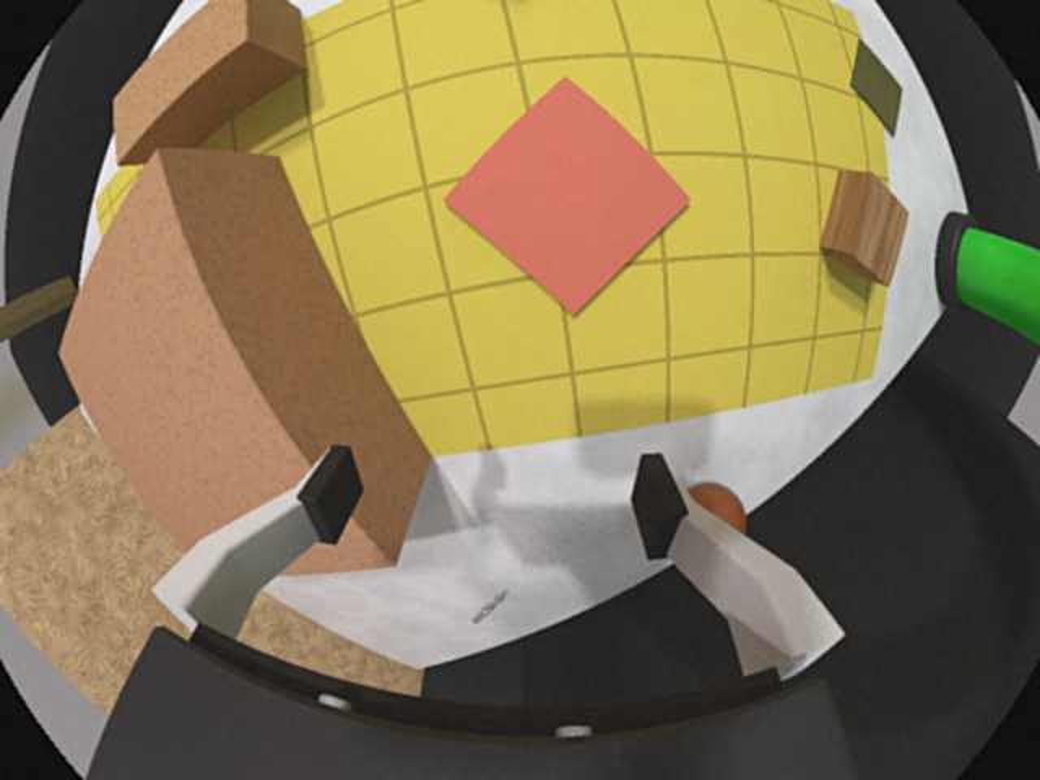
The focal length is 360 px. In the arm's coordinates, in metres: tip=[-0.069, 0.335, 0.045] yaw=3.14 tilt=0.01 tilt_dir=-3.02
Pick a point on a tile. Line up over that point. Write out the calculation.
Tile: pixel (567, 194)
Where the gripper would land: (507, 348)
Gap right in the picture ≈ 0.029 m
Gap up in the picture ≈ 0.078 m
Picture right, in the arm's axes = (cos(yaw), sin(yaw)) = (cos(3.14), sin(3.14)) = (-1.000, 0.002)
Picture up, in the arm's axes = (-sin(yaw), cos(yaw)) = (-0.002, -1.000)
Move = gap right × picture right + gap up × picture up = 0.029 × (-1.000, 0.002) + 0.078 × (-0.002, -1.000) = (-0.029, -0.078) m
Target = tip + move = (-0.069, 0.335) + (-0.029, -0.078) = (-0.098, 0.257) m
Distance to move = √((-0.029)² + (-0.078)²) = 0.083 m
Lined up before moving (within 0.02 m)? 0.083 ≥ 0.02, so no
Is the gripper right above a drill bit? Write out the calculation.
Drill bit: pixel (489, 606)
Where the gripper would land: (507, 348)
Gap right in the picture ≈ -0.022 m
Gap up in the picture ≈ -0.251 m
Picture right, in the arm's axes = (cos(yaw), sin(yaw)) = (cos(3.14), sin(3.14)) = (-1.000, 0.002)
Picture up, in the arm's axes = (-sin(yaw), cos(yaw)) = (-0.002, -1.000)
Move = gap right × picture right + gap up × picture up = -0.022 × (-1.000, 0.002) + (-0.251) × (-0.002, -1.000) = (0.023, 0.251) m
Target = tip + move = (-0.069, 0.335) + (0.023, 0.251) = (-0.046, 0.586) m
Distance to move = √(0.023² + 0.251²) = 0.252 m
Lined up (within 0.02 m)? 0.252 ≥ 0.02, so no
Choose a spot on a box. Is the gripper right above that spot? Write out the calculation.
Box: pixel (234, 359)
Where the gripper would land: (507, 348)
Gap right in the picture ≈ -0.092 m
Gap up in the picture ≈ 0.030 m (as if seen from straight overhead; perspective puts the point's pixel below the landing spot)
Picture right, in the arm's axes = (cos(yaw), sin(yaw)) = (cos(3.14), sin(3.14)) = (-1.000, 0.002)
Picture up, in the arm's axes = (-sin(yaw), cos(yaw)) = (-0.002, -1.000)
Move = gap right × picture right + gap up × picture up = -0.092 × (-1.000, 0.002) + 0.030 × (-0.002, -1.000) = (0.092, -0.030) m
Target = tip + move = (-0.069, 0.335) + (0.092, -0.030) = (0.023, 0.305) m
Distance to move = √(0.092² + (-0.030)²) = 0.097 m
Lined up (within 0.02 m)? 0.097 ≥ 0.02, so no
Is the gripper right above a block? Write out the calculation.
Block: pixel (865, 226)
Where the gripper would land: (507, 348)
Gap right in the picture ≈ 0.195 m
Gap up in the picture ≈ 0.091 m
Picture right, in the arm's axes = (cos(yaw), sin(yaw)) = (cos(3.14), sin(3.14)) = (-1.000, 0.002)
Picture up, in the arm's axes = (-sin(yaw), cos(yaw)) = (-0.002, -1.000)
Move = gap right × picture right + gap up × picture up = 0.195 × (-1.000, 0.002) + 0.091 × (-0.002, -1.000) = (-0.195, -0.091) m
Target = tip + move = (-0.069, 0.335) + (-0.195, -0.091) = (-0.264, 0.244) m
Distance to move = √((-0.195)² + (-0.091)²) = 0.215 m
Lined up (within 0.02 m)? 0.215 ≥ 0.02, so no
